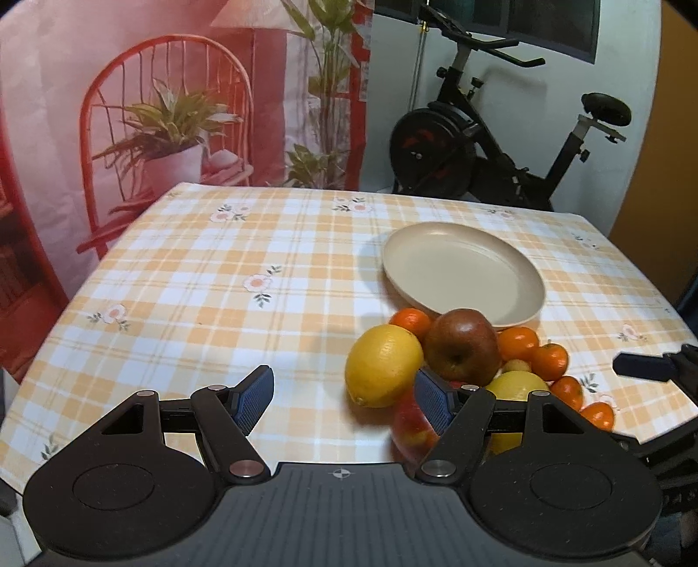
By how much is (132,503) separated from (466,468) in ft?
0.23

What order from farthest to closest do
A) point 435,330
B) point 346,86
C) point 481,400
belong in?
point 346,86, point 435,330, point 481,400

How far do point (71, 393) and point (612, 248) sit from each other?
0.86 metres

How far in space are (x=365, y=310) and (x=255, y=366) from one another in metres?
0.12

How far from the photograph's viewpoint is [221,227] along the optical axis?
17.18 inches

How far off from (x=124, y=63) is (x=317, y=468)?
65.3cm

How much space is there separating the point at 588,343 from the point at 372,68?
152.2 centimetres

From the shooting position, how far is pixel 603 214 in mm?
1081

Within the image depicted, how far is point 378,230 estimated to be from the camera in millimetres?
447

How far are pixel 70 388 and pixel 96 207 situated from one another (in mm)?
407

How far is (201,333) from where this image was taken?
0.939 ft

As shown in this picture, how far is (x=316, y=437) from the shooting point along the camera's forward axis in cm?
21.9

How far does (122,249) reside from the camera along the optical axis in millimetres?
386

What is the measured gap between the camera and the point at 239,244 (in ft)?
1.32

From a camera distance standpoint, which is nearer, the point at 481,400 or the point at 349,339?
the point at 481,400

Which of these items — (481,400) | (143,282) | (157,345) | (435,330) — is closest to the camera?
(481,400)

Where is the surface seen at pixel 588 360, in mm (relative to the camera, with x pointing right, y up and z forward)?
(270, -70, 276)

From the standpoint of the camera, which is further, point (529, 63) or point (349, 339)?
point (529, 63)

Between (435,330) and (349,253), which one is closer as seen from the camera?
(435,330)

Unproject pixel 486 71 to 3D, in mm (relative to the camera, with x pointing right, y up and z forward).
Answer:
(709, 1094, 1196)

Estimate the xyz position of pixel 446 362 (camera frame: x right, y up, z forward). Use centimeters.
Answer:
(7.8, -5.0, 23.1)

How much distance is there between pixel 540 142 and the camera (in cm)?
117.4

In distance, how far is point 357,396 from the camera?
0.713 feet
